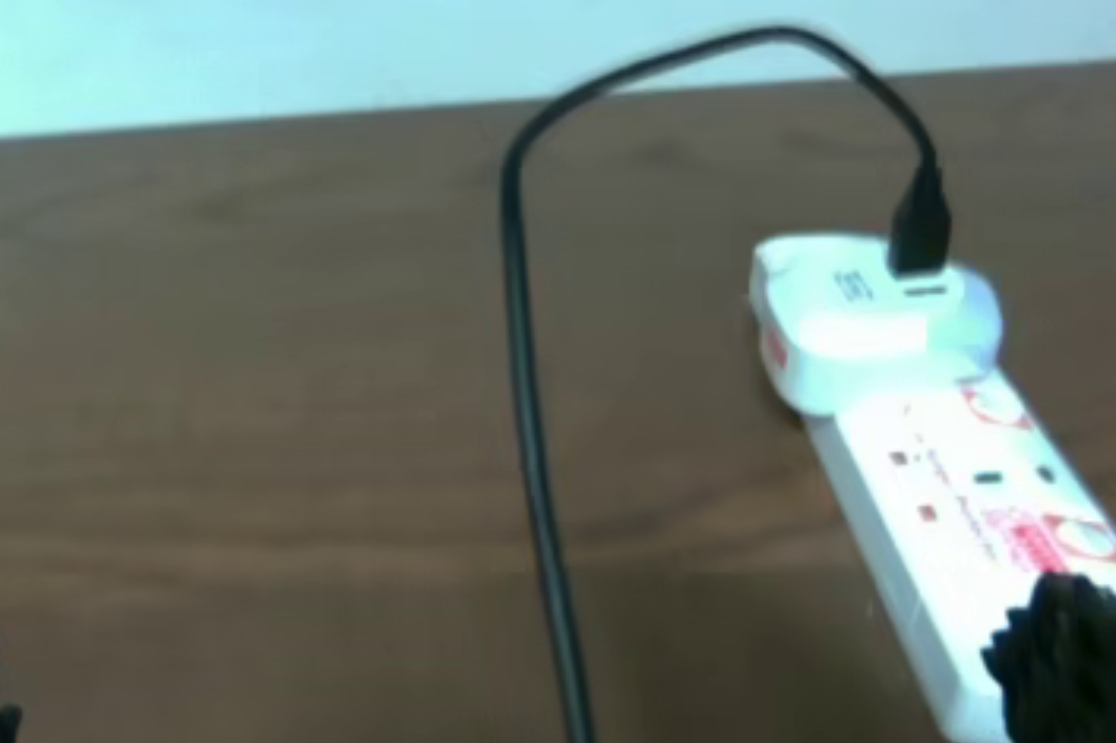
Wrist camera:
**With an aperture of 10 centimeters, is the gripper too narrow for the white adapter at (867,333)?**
no

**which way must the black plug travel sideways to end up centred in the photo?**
left

